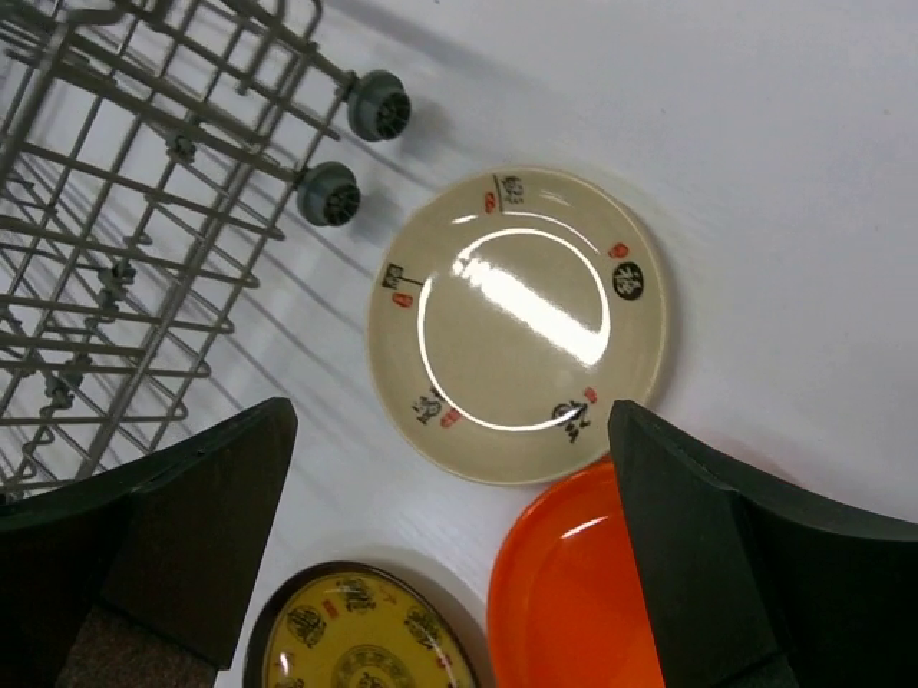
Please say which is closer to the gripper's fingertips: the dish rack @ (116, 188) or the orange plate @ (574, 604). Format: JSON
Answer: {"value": "orange plate"}
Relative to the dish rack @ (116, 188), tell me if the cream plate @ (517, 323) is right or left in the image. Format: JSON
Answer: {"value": "right"}
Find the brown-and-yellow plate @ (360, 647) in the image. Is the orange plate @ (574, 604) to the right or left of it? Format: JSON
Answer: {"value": "right"}
